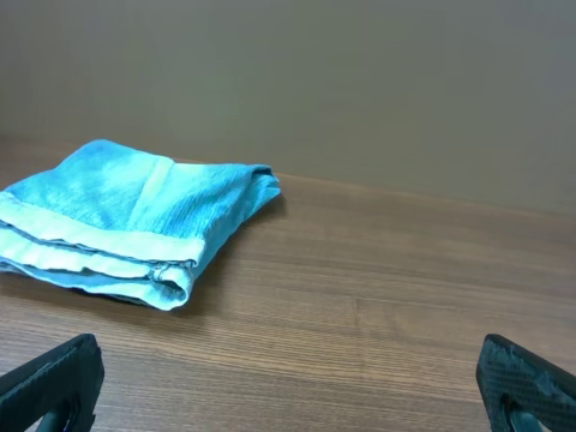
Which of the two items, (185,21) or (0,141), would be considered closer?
(185,21)

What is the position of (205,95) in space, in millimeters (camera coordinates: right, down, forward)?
(-119, -175, 568)

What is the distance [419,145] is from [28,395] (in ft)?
1.914

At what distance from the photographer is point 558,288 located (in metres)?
0.443

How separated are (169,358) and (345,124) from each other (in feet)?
1.343

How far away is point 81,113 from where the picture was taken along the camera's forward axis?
596 millimetres

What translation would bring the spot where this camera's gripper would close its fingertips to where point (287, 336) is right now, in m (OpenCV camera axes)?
(-0.001, 0.068, 0.233)

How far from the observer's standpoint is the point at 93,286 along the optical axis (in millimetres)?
311

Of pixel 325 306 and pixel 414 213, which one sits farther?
pixel 414 213

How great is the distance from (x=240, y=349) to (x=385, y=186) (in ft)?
1.310

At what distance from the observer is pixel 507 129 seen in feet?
1.829

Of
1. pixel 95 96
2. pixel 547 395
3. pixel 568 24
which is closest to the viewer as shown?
pixel 547 395

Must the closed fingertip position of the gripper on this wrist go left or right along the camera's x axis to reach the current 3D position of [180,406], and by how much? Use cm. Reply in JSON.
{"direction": "left", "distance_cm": 7.3}

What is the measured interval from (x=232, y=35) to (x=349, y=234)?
30.7 cm

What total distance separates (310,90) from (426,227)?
250 millimetres

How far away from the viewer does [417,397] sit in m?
0.292

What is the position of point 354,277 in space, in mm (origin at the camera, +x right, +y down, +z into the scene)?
(70, 65, 409)

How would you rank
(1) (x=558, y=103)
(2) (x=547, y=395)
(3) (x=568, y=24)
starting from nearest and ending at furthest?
(2) (x=547, y=395)
(3) (x=568, y=24)
(1) (x=558, y=103)

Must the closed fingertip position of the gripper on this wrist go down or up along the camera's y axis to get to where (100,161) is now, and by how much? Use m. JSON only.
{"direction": "up", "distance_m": 0.101}

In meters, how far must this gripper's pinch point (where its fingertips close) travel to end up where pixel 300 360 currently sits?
0.227

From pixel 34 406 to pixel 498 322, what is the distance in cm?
40.3

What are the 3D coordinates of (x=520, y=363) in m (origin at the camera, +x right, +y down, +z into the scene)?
(0.047, 0.030, 0.078)

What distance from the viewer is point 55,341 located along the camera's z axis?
0.291 m

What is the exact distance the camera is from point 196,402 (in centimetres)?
26.4

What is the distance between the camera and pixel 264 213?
50.3 centimetres

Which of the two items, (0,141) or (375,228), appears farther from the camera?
(0,141)

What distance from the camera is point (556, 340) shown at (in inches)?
14.41
